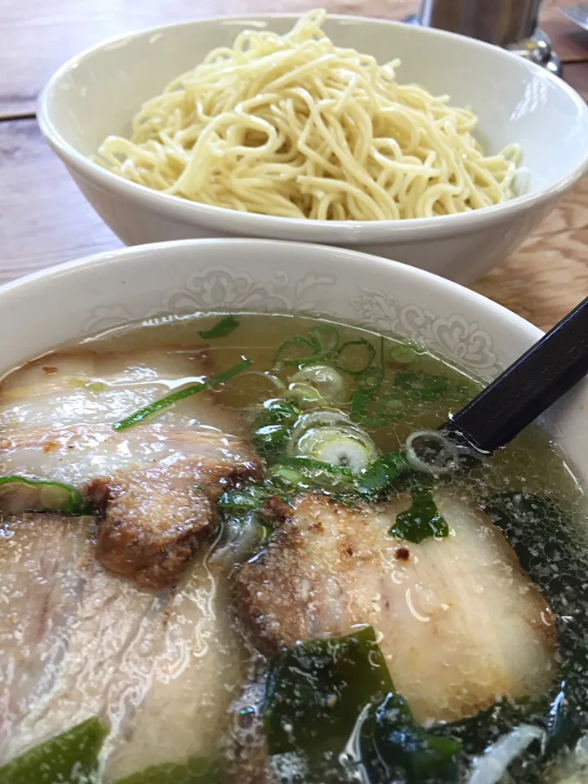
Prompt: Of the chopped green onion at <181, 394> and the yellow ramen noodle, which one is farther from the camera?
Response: The yellow ramen noodle

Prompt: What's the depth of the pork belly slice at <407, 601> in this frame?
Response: 24.0 centimeters

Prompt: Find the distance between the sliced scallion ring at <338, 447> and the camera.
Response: 27.2 centimeters

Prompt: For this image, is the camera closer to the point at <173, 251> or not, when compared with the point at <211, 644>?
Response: No

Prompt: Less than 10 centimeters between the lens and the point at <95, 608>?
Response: No

